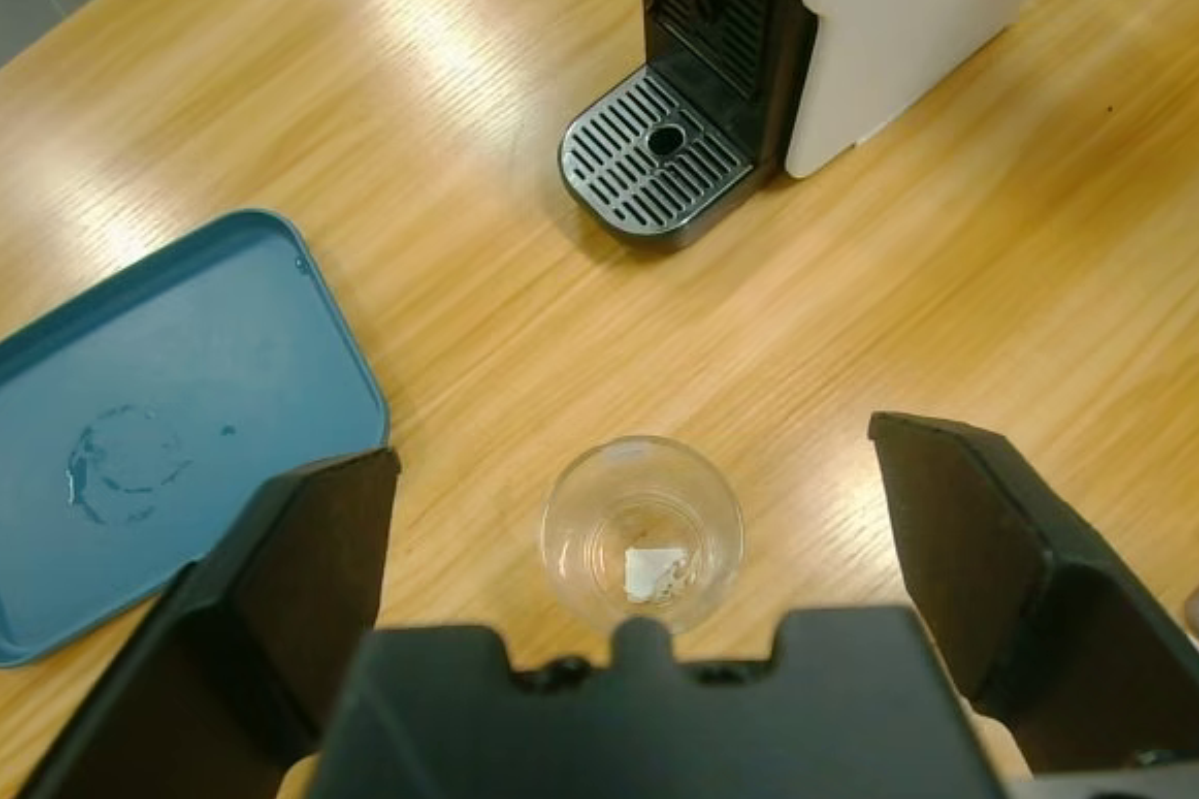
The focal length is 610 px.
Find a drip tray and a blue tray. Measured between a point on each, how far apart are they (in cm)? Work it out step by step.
Drip tray: at (644, 157), depth ~ 30.5 cm
Blue tray: at (124, 422), depth ~ 31.6 cm
Gap across the image ~ 30.0 cm
Depth gap = 31.6 - 30.5 = 1.1 cm
Distance = sqrt(gap across the image**2 + depth gap**2) = sqrt(30.0**2 + 1.1**2) = 30.0 cm
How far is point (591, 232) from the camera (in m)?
0.328
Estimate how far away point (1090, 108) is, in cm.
32.7
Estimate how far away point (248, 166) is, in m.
0.348
